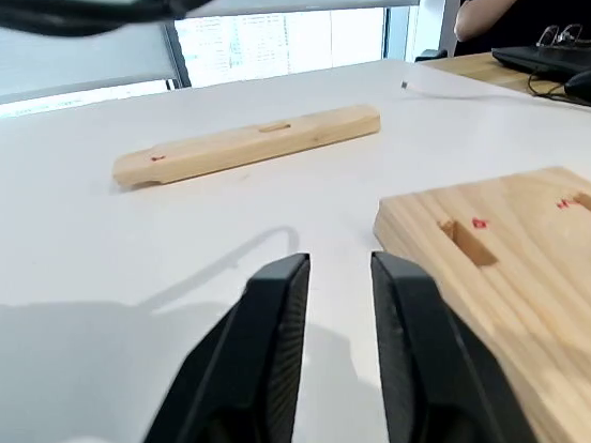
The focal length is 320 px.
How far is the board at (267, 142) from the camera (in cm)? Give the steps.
Actual size ≈ 24.5 cm
Edges: (112, 174), (379, 119)
Apparent size = √((379 - 112)² + (174 - 119)²) = 273 px
Depth = focal length · actual size / apparent size = 320 · 24.5 / 273 = 28.7 cm
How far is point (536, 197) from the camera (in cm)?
19.6
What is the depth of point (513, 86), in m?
0.504
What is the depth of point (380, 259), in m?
0.094
